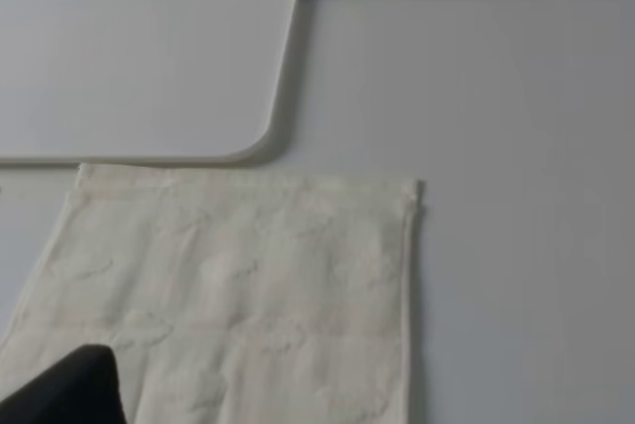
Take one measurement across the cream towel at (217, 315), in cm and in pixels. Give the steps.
Physical size ~ 24.3 cm
Opposite edges: (15, 307), (409, 323)
Apparent size = sqrt((409 - 15)**2 + (323 - 307)**2) = 394 px
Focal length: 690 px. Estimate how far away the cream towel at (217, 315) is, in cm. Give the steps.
Depth = focal length * physical size / apparent size = 690 * 24.3 / 394 = 42.6 cm
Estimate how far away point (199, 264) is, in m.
0.449
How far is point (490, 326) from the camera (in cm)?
41.2
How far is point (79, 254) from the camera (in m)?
0.458
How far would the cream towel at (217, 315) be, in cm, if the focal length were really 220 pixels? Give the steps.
Depth = focal length * physical size / apparent size = 220 * 24.3 / 394 = 13.6 cm
